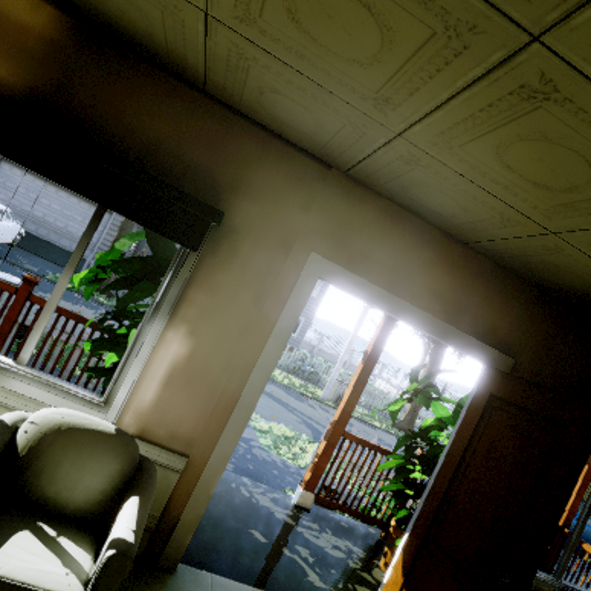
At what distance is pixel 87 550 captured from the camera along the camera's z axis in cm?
217

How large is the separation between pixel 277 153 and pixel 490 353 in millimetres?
2075

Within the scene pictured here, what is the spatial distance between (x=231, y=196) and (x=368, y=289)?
3.57ft

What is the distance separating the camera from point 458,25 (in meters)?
1.48

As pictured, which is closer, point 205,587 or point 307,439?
point 205,587

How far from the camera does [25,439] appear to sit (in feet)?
7.80

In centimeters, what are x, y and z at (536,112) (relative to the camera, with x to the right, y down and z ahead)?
(85, -64, 167)

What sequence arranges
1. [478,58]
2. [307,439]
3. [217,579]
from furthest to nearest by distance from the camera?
1. [307,439]
2. [217,579]
3. [478,58]

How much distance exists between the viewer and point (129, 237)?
4.38m

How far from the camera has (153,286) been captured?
3606mm

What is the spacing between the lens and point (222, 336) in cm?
315

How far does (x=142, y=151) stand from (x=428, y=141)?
5.61 ft

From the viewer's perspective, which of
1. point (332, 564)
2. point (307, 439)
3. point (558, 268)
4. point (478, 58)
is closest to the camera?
point (478, 58)

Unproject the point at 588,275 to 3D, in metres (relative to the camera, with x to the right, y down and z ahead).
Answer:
(1.78, -0.12, 2.85)

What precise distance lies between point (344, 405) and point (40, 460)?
11.1 feet

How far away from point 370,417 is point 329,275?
1845 cm

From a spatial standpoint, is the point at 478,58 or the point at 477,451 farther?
the point at 477,451

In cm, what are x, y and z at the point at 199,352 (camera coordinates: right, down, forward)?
(-60, 36, 312)

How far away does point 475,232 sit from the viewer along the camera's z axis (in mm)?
3107

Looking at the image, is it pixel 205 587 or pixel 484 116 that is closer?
pixel 484 116

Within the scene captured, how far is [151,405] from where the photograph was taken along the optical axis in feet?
10.1

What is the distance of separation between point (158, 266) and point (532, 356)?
9.56 feet

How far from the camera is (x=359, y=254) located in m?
3.29
